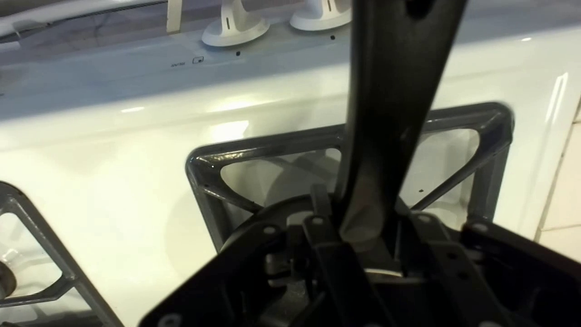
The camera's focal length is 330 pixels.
Input: Distance of the spot at pixel column 151, row 15 from the lens in centimetres? Leave out the unit.
Output: 38.0
Input: Distance of the grate at column 273, row 146 from the lens in centimetres? Leave out the unit.
Output: 27.0
Input: Distance of the spot at pixel column 500, row 218 from the lens in centimetres? Leave out the unit.
Output: 30.8
Input: Distance of the spot at pixel column 466, row 27 from the lens in centimetres? Leave out the unit.
Output: 24.5
Input: Distance of the spot at pixel column 225, row 113 from the lens in centimetres? Leave out the unit.
Output: 25.3
Input: Distance of the spot at pixel column 494, row 54 from the lens in centimetres? Leave out the unit.
Output: 23.0
Input: How much distance lies between the grate at column 273, row 146 and the spot at pixel column 500, row 218, point to point in centimetres? Leave out the unit.
Output: 22.2
Input: Range to the spot at pixel column 334, row 101 in centimetres? Leave out the unit.
Output: 25.3
